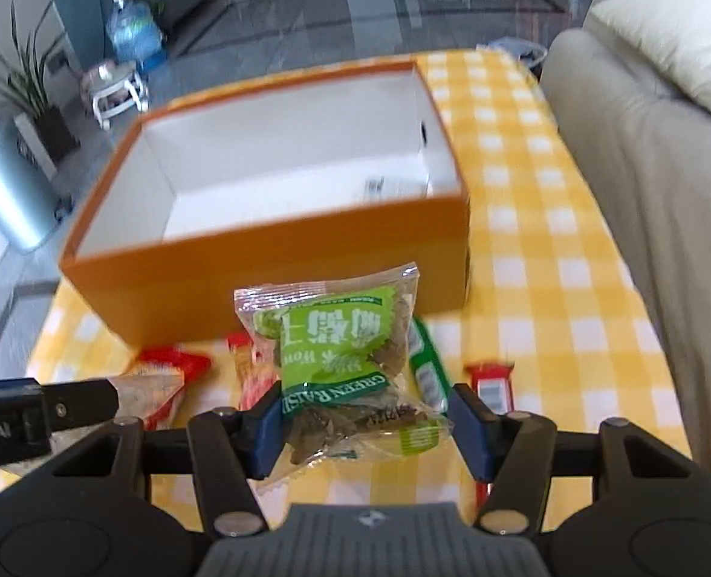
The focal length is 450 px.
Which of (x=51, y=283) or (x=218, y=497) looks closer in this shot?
(x=218, y=497)

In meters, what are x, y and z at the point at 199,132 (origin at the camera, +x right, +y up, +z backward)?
(-0.165, 0.163, -0.436)

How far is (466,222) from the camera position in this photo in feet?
0.895

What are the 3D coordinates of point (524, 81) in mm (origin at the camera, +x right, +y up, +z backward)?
(237, 293, -563)

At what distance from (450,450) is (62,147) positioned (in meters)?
1.993

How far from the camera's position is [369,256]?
0.290 meters

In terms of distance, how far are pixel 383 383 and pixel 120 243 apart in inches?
13.25

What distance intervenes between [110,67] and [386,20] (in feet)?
4.396

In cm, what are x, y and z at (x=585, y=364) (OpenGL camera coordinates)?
(16.4, -5.5, -29.2)

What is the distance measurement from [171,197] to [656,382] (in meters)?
0.510

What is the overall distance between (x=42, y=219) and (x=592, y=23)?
1.612 m

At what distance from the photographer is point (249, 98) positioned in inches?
16.19

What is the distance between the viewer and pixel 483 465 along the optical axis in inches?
3.83

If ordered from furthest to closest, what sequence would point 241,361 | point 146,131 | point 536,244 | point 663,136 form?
point 663,136, point 146,131, point 536,244, point 241,361

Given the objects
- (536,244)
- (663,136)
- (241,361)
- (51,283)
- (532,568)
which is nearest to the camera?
(532,568)

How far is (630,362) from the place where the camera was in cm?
28.4

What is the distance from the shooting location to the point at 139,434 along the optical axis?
84mm

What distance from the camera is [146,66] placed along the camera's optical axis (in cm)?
203.4

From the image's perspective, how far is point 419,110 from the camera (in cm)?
41.0

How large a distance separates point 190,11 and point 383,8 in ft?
5.437

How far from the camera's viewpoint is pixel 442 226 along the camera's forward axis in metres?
0.273

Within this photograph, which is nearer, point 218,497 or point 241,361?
point 218,497
